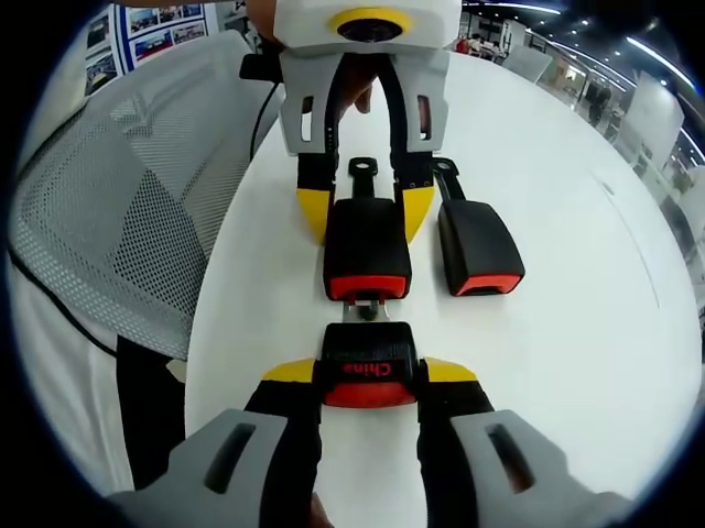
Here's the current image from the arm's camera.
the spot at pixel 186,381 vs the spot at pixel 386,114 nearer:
The spot at pixel 186,381.
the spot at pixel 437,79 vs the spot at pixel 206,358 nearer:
The spot at pixel 437,79.
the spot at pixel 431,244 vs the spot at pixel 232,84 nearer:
The spot at pixel 431,244.
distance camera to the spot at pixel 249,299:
5.8 inches.
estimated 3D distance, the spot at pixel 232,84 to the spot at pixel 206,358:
13.8 inches.
